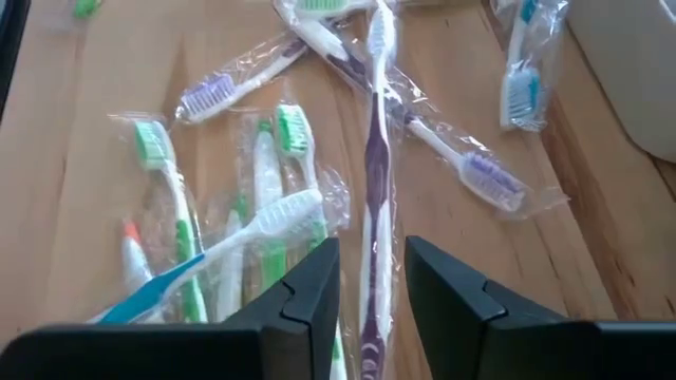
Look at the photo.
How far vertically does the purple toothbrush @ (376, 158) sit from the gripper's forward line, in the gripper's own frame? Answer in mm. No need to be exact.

10 up

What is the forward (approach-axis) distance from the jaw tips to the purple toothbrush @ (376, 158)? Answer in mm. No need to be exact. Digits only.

70

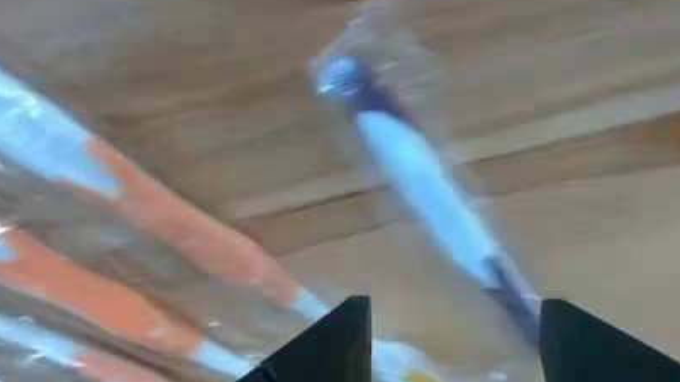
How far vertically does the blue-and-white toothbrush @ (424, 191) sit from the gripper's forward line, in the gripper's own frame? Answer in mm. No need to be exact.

17 up

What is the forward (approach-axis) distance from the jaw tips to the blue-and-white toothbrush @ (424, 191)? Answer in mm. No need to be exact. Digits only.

39

